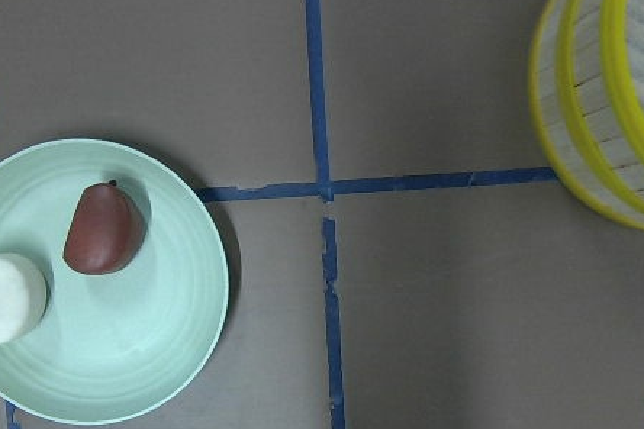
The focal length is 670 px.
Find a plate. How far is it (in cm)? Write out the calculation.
Pixel: (113, 347)
Edge pixels: (84, 139), (84, 425)
Size in pixels = 425 - 139 = 286 px
True size ≈ 19.9 cm
Depth = focal length × true size / size in pixels = 670 × 19.9 / 286 = 46.6 cm
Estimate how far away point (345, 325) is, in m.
0.493
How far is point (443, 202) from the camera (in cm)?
48.3
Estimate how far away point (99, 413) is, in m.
0.478
